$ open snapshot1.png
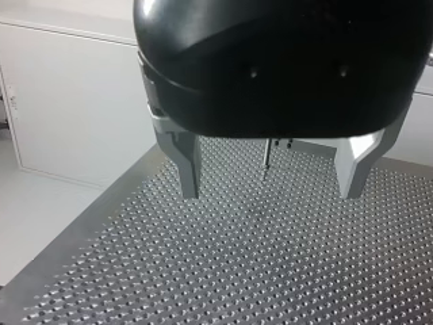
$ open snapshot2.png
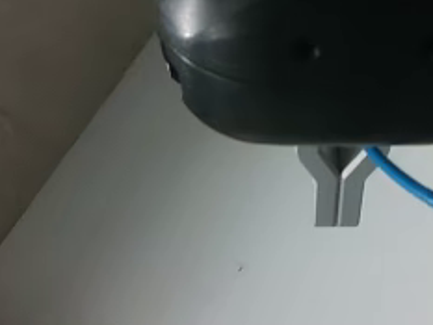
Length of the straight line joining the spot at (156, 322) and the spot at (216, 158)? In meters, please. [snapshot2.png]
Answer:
About 0.50 m
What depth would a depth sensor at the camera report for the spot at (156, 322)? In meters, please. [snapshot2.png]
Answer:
About 1.41 m
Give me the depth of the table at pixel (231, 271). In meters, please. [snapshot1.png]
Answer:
About 0.60 m
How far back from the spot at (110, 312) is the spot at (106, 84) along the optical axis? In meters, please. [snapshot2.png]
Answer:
About 0.80 m
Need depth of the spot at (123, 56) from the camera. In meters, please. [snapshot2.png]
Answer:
About 2.38 m
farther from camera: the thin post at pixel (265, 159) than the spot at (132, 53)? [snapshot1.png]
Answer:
No
